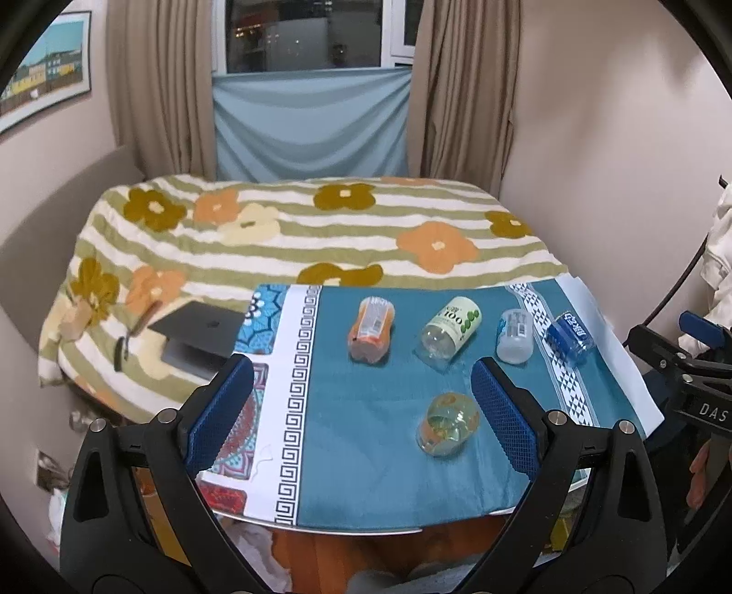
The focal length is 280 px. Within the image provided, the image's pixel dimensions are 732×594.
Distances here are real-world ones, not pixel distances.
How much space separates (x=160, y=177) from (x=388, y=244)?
120.3 cm

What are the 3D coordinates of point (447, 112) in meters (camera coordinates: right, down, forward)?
(0.439, -0.887, 1.251)

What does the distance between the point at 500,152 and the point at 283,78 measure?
124.4 cm

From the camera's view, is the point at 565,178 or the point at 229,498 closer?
the point at 229,498

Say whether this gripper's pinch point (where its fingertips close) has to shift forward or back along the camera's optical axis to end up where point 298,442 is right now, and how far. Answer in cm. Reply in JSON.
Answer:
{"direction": "forward", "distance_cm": 18.5}

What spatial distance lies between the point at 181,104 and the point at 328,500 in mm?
1625

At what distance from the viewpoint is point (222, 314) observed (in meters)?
0.678

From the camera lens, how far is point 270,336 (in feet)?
1.452

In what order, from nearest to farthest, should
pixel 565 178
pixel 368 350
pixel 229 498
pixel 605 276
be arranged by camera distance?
1. pixel 229 498
2. pixel 368 350
3. pixel 605 276
4. pixel 565 178

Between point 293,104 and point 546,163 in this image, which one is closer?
point 546,163

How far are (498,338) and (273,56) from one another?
162.3cm

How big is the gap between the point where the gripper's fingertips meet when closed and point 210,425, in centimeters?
7.8

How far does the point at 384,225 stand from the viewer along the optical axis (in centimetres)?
103.5

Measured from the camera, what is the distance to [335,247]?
938 mm

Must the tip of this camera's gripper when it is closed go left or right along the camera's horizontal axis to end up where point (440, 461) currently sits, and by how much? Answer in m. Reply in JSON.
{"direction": "right", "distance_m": 0.098}

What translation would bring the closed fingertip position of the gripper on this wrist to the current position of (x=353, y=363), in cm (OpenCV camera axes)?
(-1.6, 9.0, 28.2)

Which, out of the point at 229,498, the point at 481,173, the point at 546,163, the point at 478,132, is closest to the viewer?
the point at 229,498

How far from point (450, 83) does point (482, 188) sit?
25.50 inches

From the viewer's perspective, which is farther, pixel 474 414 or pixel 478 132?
pixel 478 132

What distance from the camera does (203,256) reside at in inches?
35.21

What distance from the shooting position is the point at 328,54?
3.726 ft

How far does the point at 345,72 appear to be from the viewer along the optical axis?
1190 millimetres

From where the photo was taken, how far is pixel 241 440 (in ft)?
1.006

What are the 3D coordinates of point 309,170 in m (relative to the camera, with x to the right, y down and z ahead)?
(-0.319, -0.645, 1.543)

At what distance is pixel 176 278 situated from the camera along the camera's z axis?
2.657 feet

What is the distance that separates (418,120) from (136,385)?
163.2 centimetres

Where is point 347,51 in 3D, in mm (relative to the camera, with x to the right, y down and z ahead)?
(-89, -1224, 1139)
